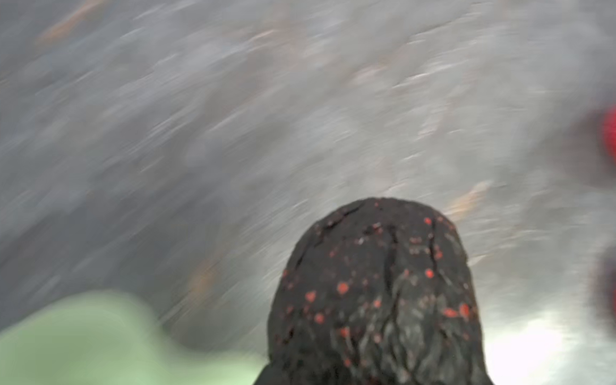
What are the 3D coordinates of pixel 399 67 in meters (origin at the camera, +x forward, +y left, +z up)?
(0.228, -0.061, 0.078)

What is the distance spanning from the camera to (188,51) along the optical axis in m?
0.236

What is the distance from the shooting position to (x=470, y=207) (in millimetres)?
217

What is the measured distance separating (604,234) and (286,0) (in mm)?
255

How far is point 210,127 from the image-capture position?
23.1cm

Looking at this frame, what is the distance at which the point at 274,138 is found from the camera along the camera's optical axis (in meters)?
0.228

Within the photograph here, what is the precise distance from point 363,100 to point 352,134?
2.2cm

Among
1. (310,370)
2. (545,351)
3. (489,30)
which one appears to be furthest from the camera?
(489,30)

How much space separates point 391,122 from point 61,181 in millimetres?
198

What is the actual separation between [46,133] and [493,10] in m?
0.292

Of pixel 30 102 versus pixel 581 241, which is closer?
pixel 581 241

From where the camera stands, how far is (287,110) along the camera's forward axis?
22.9cm

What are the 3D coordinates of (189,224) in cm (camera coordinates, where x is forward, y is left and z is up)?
(22.6, 6.7, -1.7)

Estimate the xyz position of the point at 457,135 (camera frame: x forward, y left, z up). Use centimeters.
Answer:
(22.2, -9.9, 3.5)

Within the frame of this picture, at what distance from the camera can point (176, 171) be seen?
0.229 metres

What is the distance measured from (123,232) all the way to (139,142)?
0.051 metres

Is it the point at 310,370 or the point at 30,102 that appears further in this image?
the point at 30,102

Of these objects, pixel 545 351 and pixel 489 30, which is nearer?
pixel 545 351

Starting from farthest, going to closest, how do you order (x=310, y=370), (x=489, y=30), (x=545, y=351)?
(x=489, y=30) > (x=545, y=351) > (x=310, y=370)

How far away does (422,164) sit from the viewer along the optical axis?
0.221m

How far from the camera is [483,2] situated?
0.229 metres

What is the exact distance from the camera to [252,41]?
235mm

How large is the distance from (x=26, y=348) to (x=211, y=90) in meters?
0.146
